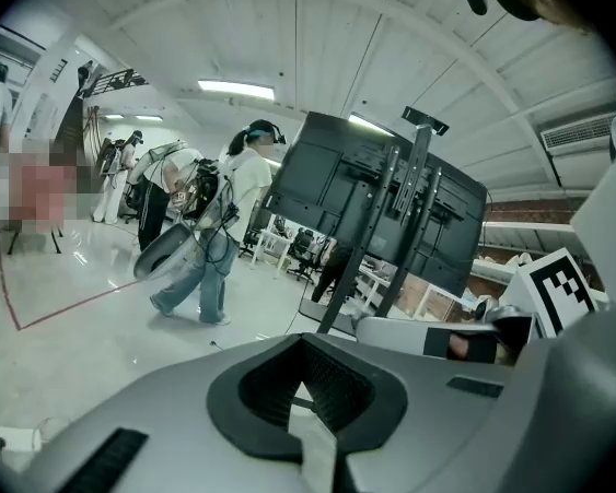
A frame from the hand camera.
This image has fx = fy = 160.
Depth comparison between the surface at (393, 340) and the surface at (209, 142): which is farther?
Probably the surface at (209, 142).
Of the two, the surface at (396, 303) and the surface at (213, 226), which is closest to the camera?
I'd say the surface at (213, 226).
Tell me whether the surface at (177, 286) is closer to the camera than the surface at (442, 284).
No
